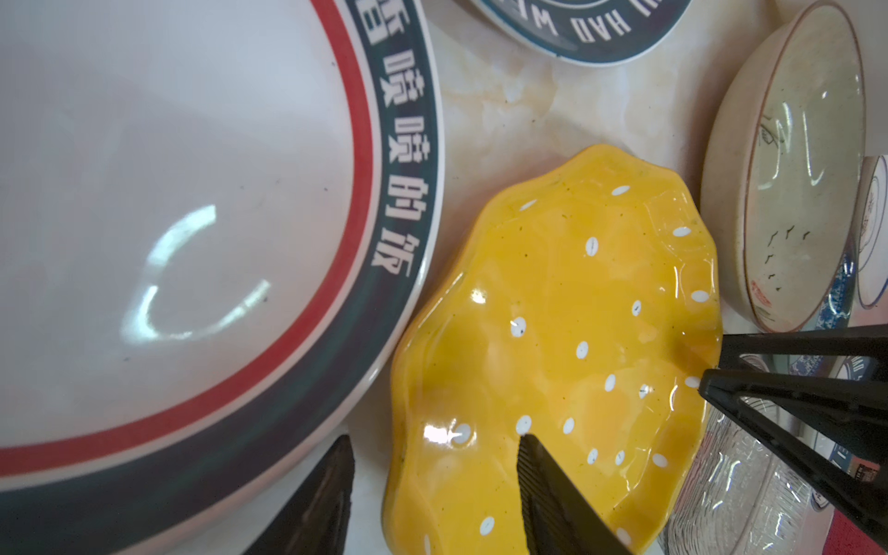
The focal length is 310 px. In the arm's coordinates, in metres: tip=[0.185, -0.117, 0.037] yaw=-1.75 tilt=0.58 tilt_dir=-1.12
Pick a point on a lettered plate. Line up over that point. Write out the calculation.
Lettered plate: at (223, 141)
Spot straight below the gripper: (419, 422)
Offset right in the image ≈ -0.051 m
Offset up in the image ≈ 0.084 m
Image right, in the arm's axes = (cos(yaw), sin(yaw)) = (cos(-1.75), sin(-1.75)) = (-0.178, -0.984)
Image up, in the arm's axes = (-sin(yaw), cos(yaw)) = (0.984, -0.178)
Move = offset right · image right + offset up · image up = -0.051 · (-0.178, -0.984) + 0.084 · (0.984, -0.178) = (0.092, 0.035) m
New position = tip + move = (0.185, -0.117) + (0.092, 0.035) = (0.277, -0.082) m
Distance to move = √(0.092² + 0.035²) = 0.098 m
Lined up before the move (within 0.02 m)? 0.098 ≥ 0.02, so no
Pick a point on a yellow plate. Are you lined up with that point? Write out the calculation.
Yellow plate: at (562, 342)
Spot straight below the gripper: (419, 422)
Offset right in the image ≈ 0.070 m
Offset up in the image ≈ 0.015 m
Image right, in the arm's axes = (cos(yaw), sin(yaw)) = (cos(-1.75), sin(-1.75)) = (-0.178, -0.984)
Image up, in the arm's axes = (-sin(yaw), cos(yaw)) = (0.984, -0.178)
Move = offset right · image right + offset up · image up = 0.070 · (-0.178, -0.984) + 0.015 · (0.984, -0.178) = (0.002, -0.072) m
New position = tip + move = (0.185, -0.117) + (0.002, -0.072) = (0.187, -0.189) m
Distance to move = √(0.002² + (-0.072)²) = 0.072 m
Lined up (within 0.02 m)? 0.072 ≥ 0.02, so no
